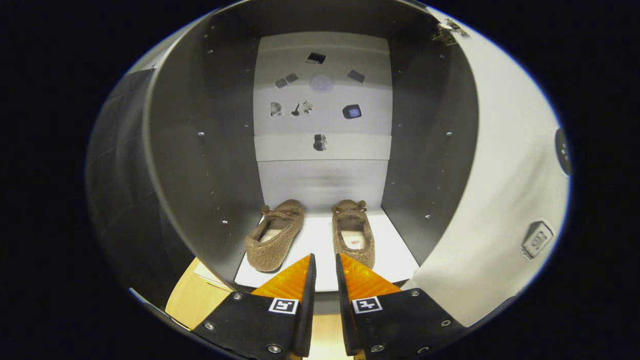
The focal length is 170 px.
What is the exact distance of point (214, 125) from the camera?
0.702 feet

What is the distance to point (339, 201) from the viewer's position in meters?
0.47

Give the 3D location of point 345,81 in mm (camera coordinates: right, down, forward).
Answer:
(61, -284, 351)

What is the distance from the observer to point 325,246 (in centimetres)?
32.7

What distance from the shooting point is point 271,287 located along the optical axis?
0.08 metres

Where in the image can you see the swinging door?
[502,199]

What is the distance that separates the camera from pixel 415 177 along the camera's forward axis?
0.945 feet

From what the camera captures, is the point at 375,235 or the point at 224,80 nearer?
the point at 224,80

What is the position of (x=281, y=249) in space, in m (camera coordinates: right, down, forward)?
(-0.067, 0.135, 0.258)

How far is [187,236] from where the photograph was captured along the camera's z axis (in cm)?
14.7

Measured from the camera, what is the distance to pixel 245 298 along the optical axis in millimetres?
61

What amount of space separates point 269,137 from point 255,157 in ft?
0.23

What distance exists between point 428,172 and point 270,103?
0.39m

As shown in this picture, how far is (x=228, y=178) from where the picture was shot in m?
0.27

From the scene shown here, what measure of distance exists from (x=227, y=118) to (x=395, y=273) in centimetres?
44.6

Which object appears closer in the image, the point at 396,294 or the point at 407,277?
the point at 396,294

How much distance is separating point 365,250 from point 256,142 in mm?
370

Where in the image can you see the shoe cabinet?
[176, 164]

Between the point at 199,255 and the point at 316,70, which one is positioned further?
the point at 316,70
